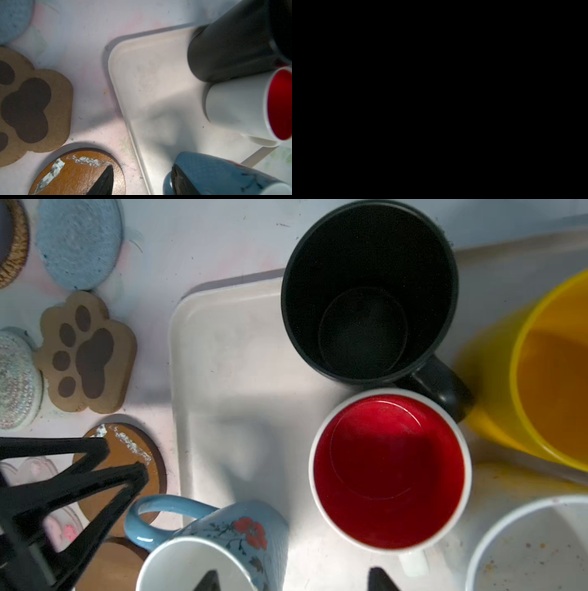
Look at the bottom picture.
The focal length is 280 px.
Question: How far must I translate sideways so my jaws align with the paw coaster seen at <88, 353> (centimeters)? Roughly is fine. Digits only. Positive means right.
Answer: -21

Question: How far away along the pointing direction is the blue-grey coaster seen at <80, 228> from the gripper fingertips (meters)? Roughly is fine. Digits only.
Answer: 0.28

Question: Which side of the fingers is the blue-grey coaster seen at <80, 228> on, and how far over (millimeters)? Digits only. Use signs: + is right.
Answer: -209

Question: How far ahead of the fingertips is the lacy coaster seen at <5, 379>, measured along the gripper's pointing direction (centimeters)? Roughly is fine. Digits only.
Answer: 25

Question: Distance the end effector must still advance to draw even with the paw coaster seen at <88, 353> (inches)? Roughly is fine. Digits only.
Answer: 9

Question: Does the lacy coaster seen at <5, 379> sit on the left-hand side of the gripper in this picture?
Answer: Yes

